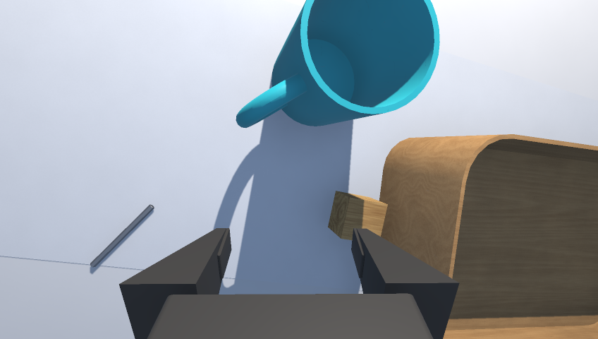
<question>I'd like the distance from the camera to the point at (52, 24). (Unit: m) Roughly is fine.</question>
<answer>Around 0.19 m.</answer>
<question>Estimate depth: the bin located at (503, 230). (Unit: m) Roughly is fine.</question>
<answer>Around 0.28 m.</answer>
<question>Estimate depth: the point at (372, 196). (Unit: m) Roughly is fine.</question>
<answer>Around 0.25 m.</answer>
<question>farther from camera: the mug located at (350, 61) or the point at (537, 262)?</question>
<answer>The point at (537, 262).</answer>
